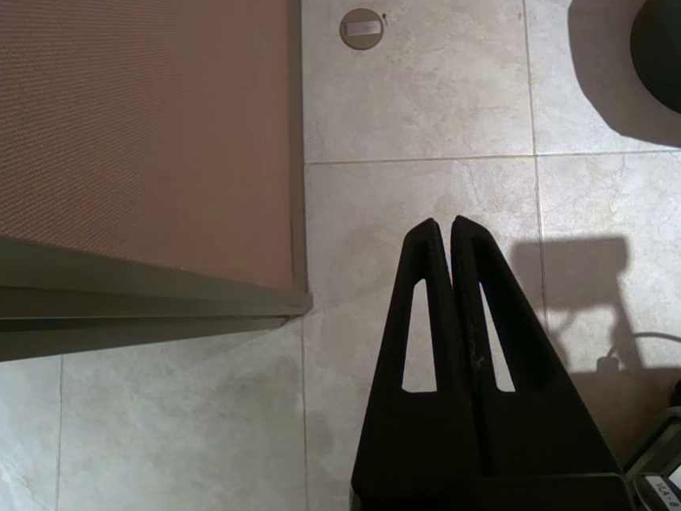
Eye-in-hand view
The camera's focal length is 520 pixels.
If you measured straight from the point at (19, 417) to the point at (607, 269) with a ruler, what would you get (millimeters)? 756 mm
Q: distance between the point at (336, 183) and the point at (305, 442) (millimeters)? 325 mm
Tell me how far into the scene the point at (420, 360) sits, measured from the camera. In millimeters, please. 657 mm
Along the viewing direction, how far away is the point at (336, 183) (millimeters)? 675 mm
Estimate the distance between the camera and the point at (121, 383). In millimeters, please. 676 mm
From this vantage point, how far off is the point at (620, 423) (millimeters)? 601 mm
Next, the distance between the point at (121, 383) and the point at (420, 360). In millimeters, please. 374 mm
